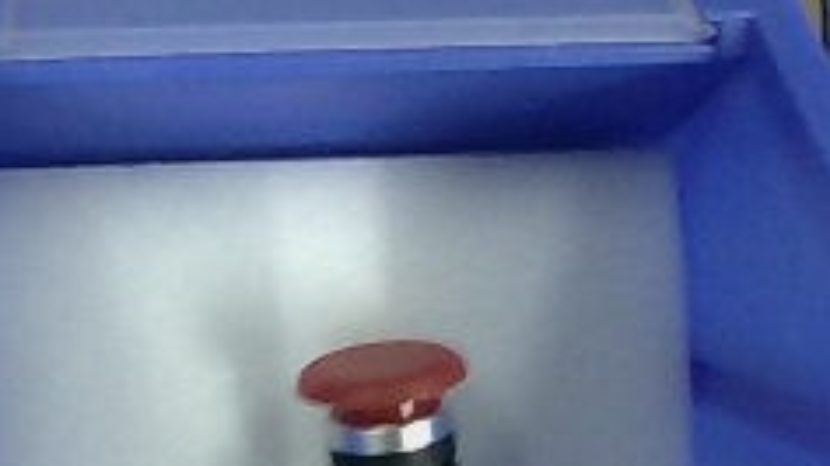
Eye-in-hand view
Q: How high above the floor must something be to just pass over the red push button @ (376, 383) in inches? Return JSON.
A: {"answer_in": 2.5}
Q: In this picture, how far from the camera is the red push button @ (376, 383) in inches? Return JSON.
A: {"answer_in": 13.9}
